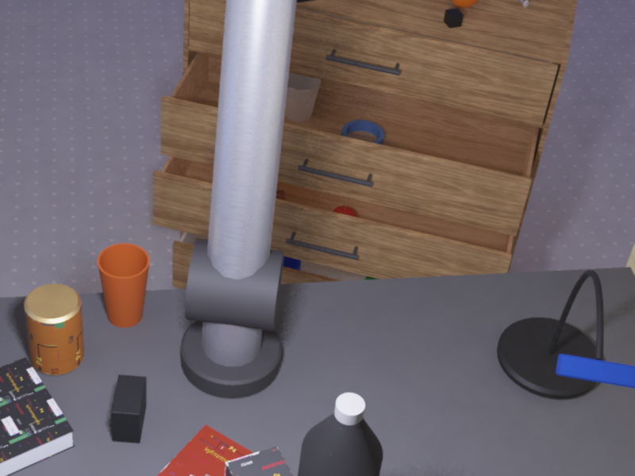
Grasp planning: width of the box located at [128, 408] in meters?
approximately 0.04 metres
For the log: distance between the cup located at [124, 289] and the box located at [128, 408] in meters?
approximately 0.19 metres
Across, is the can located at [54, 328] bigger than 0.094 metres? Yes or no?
no
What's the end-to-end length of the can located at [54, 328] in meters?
approximately 0.13 metres
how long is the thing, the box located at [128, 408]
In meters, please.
approximately 0.08 metres
